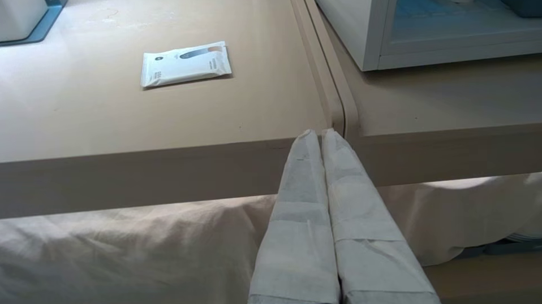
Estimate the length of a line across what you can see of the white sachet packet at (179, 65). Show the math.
Actual size ≈ 12.3 cm
Opposite edges: (142, 71), (227, 58)
Size in pixels = √((227 - 142)² + (71 - 58)²) = 86 px
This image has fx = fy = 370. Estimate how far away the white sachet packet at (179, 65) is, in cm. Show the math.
Depth = focal length × actual size / size in pixels = 370 × 12.3 / 86 = 52.9 cm
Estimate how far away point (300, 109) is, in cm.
45.7
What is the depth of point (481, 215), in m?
0.756
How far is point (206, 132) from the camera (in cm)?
43.0
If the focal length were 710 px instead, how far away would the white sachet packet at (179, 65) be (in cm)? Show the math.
Depth = focal length × actual size / size in pixels = 710 × 12.3 / 86 = 101.5 cm
